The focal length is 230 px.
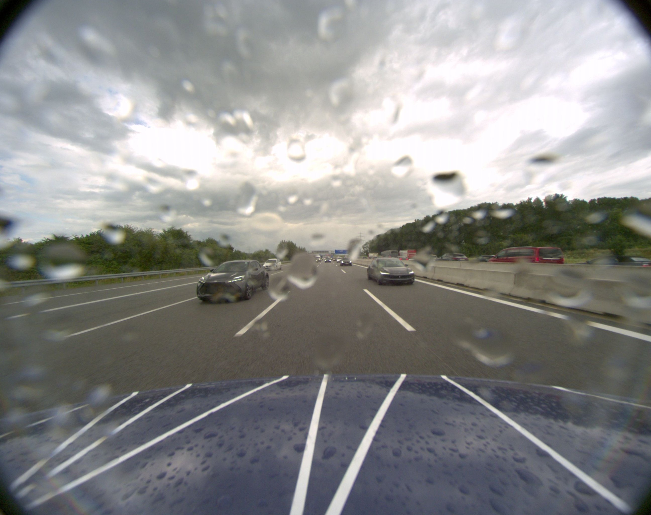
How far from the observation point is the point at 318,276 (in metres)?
20.0

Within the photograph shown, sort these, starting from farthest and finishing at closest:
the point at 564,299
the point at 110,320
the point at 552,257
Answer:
the point at 552,257 → the point at 110,320 → the point at 564,299

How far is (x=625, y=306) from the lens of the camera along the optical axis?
4.98m

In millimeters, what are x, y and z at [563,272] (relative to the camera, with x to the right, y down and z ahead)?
(11002, 591, 10608)

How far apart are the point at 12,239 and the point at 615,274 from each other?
2063 inches

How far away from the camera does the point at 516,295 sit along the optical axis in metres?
7.82

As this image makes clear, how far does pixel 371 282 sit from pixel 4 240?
141 ft

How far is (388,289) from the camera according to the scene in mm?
11185

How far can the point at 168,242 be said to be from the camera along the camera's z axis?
38.3m

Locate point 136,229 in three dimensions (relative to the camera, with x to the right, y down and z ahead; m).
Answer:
(-29.52, -4.71, 35.52)

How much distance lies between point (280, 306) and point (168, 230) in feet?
166

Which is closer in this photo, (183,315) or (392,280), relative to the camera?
(183,315)

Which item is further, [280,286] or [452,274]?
[280,286]

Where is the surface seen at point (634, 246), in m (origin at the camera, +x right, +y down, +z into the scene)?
(63.42, -2.85, 47.09)

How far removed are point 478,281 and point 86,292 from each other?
2136 cm

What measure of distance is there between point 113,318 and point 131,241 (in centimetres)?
3296

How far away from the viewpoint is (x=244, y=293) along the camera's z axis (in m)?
8.36

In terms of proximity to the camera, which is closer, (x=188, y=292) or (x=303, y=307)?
(x=303, y=307)

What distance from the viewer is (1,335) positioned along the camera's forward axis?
5.63 metres

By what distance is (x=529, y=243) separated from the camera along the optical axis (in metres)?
60.6

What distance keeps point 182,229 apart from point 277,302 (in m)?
52.5

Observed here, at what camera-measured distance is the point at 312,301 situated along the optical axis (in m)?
8.69

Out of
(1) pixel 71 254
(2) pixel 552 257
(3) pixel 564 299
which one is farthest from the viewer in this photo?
(1) pixel 71 254
